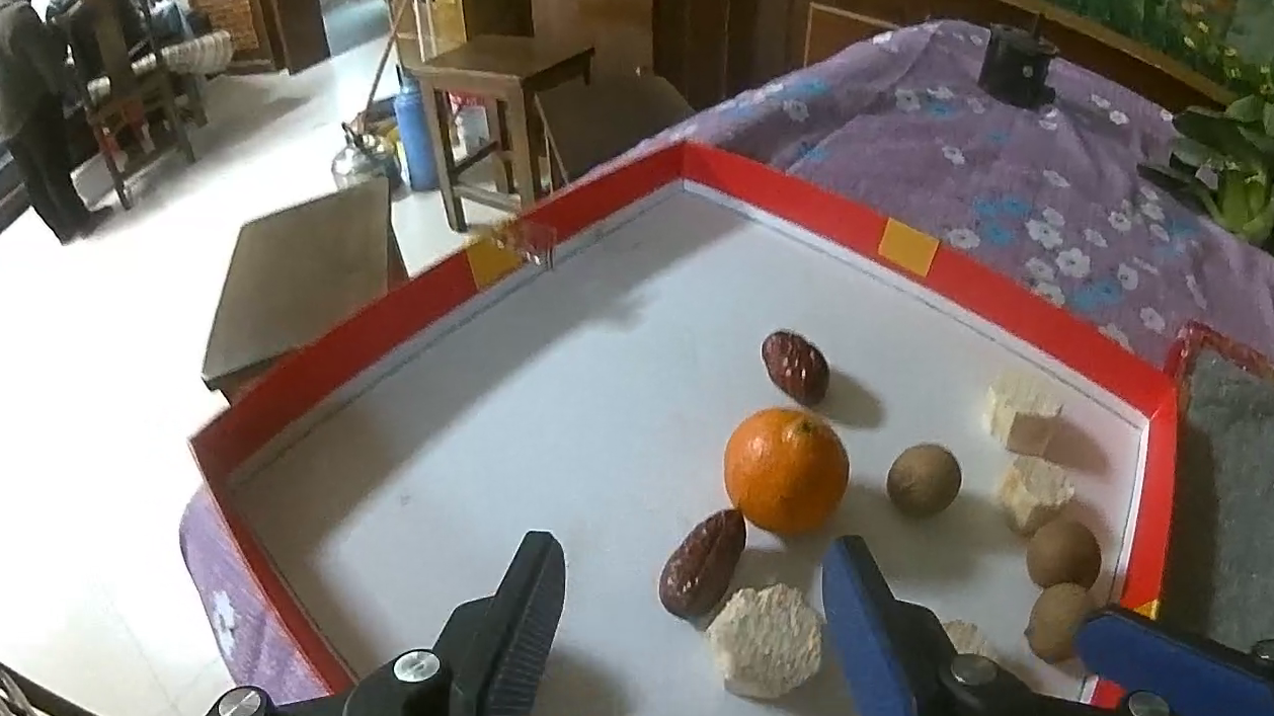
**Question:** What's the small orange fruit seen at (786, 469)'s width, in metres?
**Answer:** 0.033 metres

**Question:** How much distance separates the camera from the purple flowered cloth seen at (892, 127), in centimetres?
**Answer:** 38.4 centimetres

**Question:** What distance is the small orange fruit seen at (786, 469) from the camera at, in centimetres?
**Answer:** 15.6 centimetres

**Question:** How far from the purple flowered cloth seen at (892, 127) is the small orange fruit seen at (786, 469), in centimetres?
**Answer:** 32.7 centimetres

